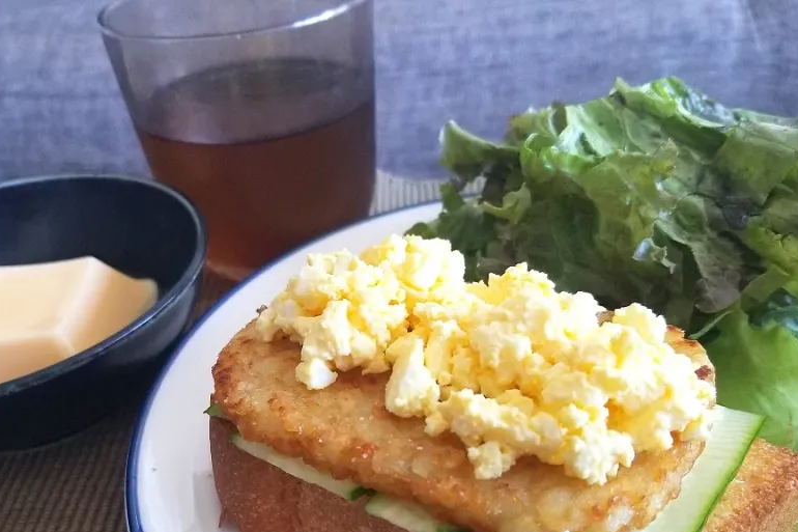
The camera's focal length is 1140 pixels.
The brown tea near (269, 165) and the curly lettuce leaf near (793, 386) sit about 16.6 centimetres from each other.
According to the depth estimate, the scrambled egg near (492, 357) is 22.5 centimetres from the camera.
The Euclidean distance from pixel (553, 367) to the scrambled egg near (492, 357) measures 1.2 centimetres.
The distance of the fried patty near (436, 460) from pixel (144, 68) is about 17.6 centimetres.
